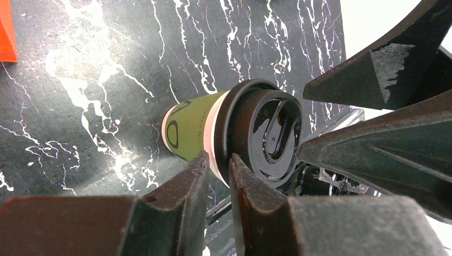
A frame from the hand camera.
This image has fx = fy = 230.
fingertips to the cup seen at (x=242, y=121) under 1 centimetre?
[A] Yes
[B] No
B
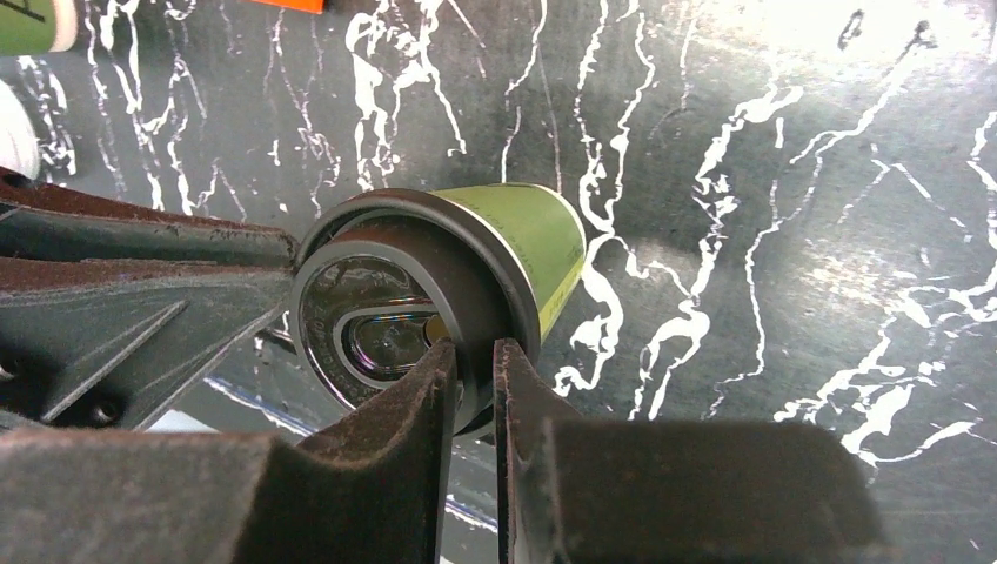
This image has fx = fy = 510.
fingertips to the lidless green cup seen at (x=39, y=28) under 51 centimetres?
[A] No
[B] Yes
B
